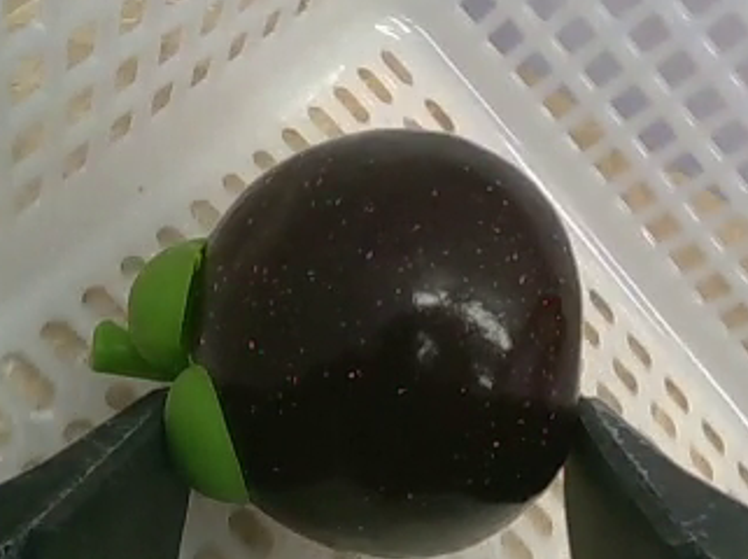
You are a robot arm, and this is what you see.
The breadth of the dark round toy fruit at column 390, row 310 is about 5.6 centimetres.
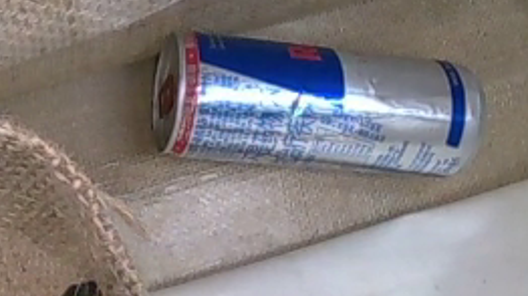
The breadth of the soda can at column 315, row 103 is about 4.8 centimetres.
